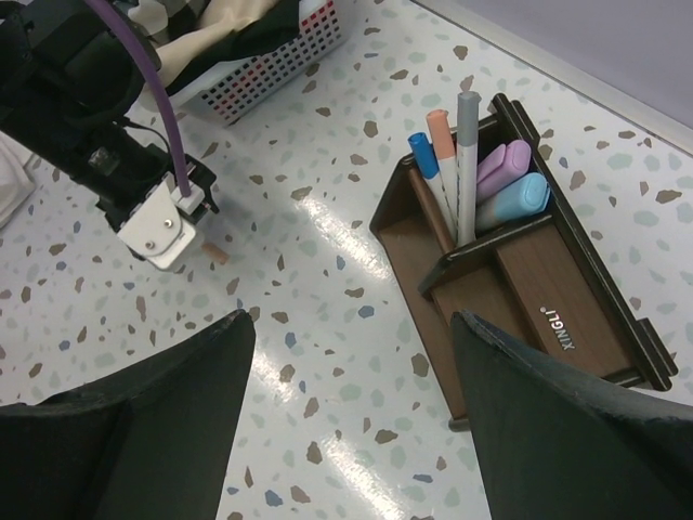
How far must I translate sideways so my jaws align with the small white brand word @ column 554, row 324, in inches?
Roughly 4.7 inches to the right for the small white brand word @ column 554, row 324.
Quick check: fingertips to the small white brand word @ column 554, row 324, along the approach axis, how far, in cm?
5.2 centimeters or so.
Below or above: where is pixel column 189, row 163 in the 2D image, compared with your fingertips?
Pixel column 189, row 163 appears above the fingertips in the 2D image.
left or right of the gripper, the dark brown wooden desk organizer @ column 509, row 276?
I'd say right.
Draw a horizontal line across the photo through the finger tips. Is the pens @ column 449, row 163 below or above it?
The pens @ column 449, row 163 appears above the finger tips in the photo.
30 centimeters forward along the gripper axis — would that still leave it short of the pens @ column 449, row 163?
No.
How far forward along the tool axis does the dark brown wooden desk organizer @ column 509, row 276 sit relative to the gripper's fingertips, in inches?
3.3 inches more.
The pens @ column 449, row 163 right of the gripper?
Yes.
